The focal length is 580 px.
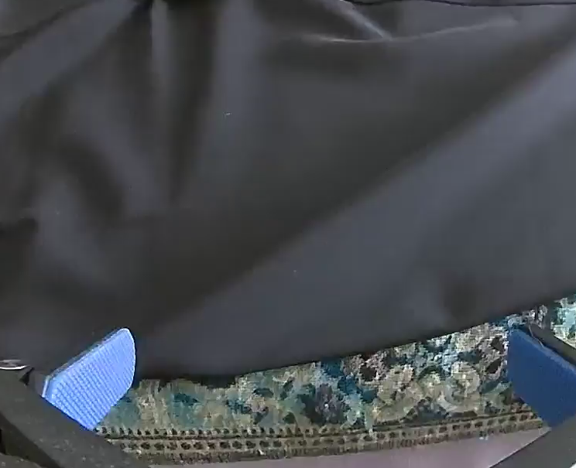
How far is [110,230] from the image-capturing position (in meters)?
0.220

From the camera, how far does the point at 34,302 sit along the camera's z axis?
0.671 ft

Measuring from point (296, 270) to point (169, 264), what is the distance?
47 mm

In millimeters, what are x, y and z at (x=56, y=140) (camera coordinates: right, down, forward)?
(-105, -41, 246)

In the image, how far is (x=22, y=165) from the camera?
23.7 centimetres

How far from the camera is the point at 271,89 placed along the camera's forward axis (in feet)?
0.850

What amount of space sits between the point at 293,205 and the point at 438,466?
0.114m

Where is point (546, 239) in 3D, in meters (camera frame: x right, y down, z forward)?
(0.102, 0.003, 0.213)

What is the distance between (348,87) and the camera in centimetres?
25.7

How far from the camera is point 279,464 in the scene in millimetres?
207

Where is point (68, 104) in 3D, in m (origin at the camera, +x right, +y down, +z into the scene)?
(-0.106, -0.060, 0.259)

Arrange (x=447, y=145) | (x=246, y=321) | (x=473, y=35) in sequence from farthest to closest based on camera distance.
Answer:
(x=473, y=35), (x=447, y=145), (x=246, y=321)

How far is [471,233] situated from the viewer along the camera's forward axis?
8.44 inches

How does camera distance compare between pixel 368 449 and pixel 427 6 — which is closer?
pixel 368 449

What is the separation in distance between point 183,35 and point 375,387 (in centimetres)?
19.7

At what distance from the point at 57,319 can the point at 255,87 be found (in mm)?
135

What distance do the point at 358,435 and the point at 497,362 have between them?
0.058 meters

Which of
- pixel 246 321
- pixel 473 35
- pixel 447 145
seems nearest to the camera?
pixel 246 321

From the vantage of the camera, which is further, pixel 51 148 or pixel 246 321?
pixel 51 148

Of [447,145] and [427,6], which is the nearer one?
[447,145]

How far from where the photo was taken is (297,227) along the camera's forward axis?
213 millimetres

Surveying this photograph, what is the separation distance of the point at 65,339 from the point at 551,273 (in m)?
0.184

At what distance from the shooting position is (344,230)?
8.28 inches
